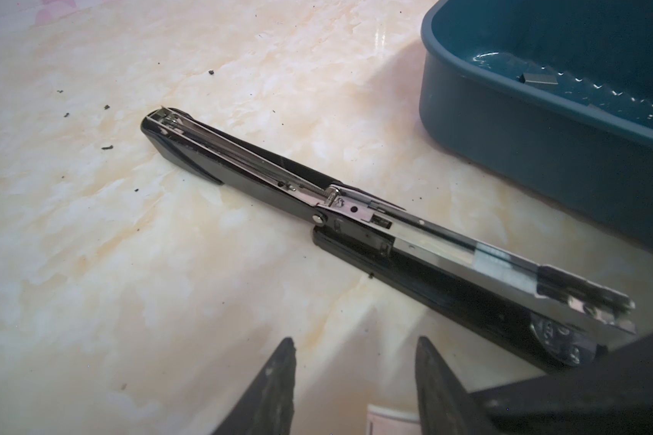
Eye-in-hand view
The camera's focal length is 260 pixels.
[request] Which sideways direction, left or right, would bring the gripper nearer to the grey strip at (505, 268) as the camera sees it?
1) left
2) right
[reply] 2)
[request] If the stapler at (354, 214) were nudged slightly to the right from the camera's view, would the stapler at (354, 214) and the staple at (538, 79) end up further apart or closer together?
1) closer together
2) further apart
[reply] 1)
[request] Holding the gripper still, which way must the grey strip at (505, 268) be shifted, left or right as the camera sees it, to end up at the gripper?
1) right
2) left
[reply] 2)
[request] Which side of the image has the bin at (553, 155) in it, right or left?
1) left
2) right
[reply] 2)
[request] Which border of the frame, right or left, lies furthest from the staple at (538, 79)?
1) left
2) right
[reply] 1)
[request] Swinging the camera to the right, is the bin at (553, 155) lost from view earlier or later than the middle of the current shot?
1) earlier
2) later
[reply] 2)
